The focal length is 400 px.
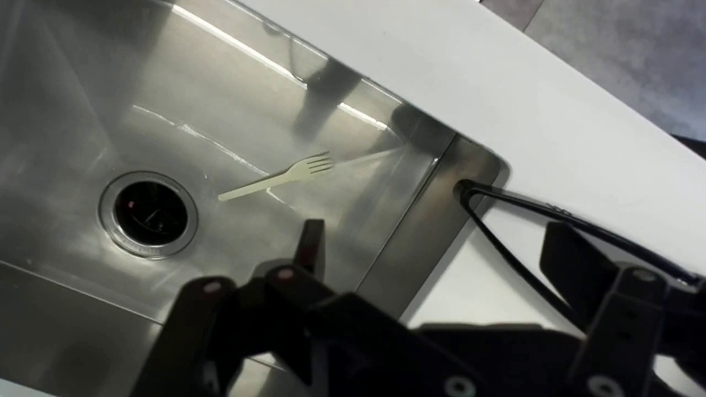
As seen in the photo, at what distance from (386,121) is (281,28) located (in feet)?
0.725

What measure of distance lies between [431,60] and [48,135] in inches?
17.83

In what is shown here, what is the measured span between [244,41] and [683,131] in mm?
1439

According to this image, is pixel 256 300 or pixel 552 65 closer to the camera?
pixel 256 300

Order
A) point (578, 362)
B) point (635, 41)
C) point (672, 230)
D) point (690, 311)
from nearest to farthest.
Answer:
1. point (578, 362)
2. point (690, 311)
3. point (672, 230)
4. point (635, 41)

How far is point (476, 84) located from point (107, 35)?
1.301 feet

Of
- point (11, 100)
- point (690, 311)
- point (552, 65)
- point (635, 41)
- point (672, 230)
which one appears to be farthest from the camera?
point (635, 41)

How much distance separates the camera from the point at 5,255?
517 millimetres

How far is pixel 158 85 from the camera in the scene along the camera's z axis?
462 millimetres

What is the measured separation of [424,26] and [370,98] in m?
0.188

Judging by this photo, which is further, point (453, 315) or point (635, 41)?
point (635, 41)

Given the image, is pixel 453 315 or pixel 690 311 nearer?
pixel 690 311

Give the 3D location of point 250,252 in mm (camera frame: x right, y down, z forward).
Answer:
(-141, 69, 538)

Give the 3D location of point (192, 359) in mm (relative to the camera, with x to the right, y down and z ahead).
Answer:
(-34, 33, 83)

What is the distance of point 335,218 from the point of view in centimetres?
52.9

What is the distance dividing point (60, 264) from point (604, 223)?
63.0 cm

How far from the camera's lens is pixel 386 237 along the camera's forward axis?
54.7 centimetres

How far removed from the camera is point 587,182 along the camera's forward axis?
1.127ft

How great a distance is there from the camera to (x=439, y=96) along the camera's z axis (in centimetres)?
31.3

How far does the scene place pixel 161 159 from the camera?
0.492m

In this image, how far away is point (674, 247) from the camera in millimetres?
374

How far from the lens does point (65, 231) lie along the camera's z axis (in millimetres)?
515

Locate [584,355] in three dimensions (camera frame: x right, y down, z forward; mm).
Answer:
(44, 30, 77)
